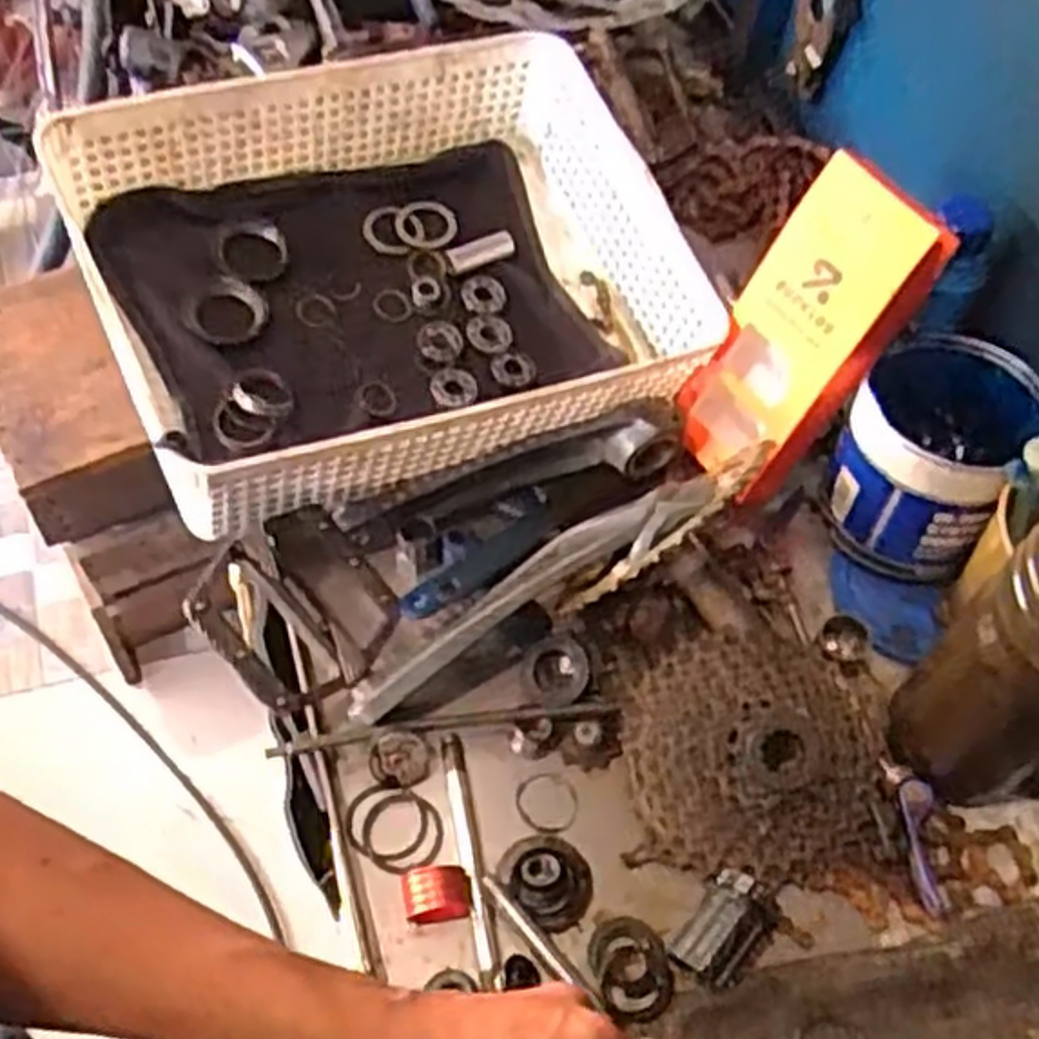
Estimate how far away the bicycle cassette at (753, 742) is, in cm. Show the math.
Edge pixels: (622, 757), (882, 757)
True size ≈ 13.2 cm
Size in the image = 882 - 622 = 260 px
Focal length ≈ 1100 px
Distance = focal length · true size / size in the image = 1100 · 13.2 / 260 = 55.8 cm
